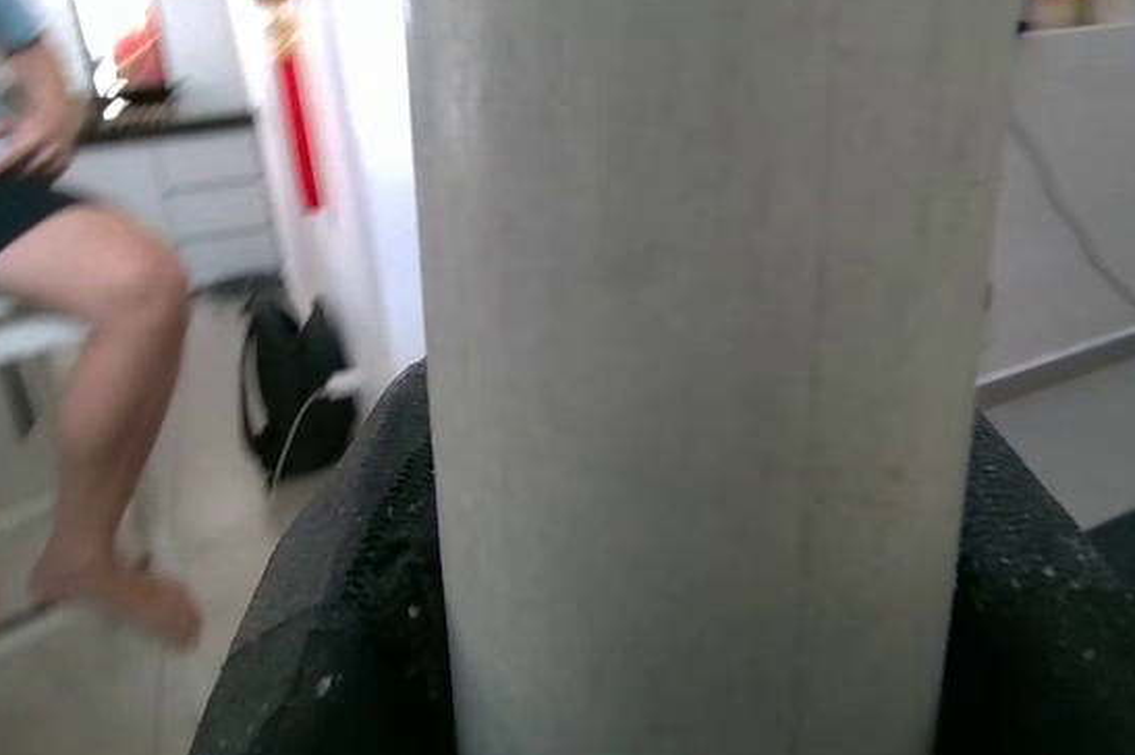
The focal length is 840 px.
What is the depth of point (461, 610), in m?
0.058
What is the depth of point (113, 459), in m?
0.981
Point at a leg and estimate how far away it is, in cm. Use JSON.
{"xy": [712, 274], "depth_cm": 5.1}
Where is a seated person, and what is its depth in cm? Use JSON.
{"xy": [17, 252], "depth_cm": 94.7}
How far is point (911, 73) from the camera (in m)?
0.051
